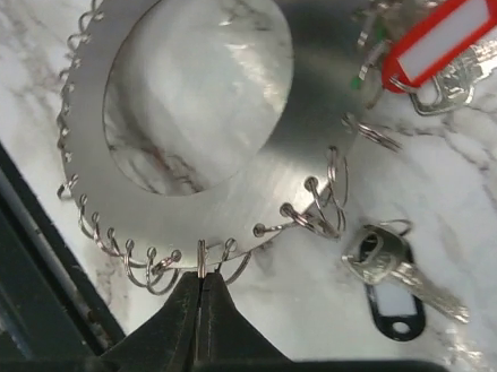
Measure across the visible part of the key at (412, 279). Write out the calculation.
Physical span ~ 5.5 cm
Endpoints: (354, 238), (469, 320)
Apparent span = sqrt((469 - 354)**2 + (320 - 238)**2) = 141 px
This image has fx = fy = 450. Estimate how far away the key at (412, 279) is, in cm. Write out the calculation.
Depth = focal length * physical span / apparent span = 450 * 5.5 / 141 = 17.6 cm
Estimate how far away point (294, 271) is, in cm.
20.5
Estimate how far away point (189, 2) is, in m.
0.19
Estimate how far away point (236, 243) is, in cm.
16.7
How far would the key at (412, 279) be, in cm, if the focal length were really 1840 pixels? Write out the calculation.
Depth = focal length * physical span / apparent span = 1840 * 5.5 / 141 = 71.8 cm
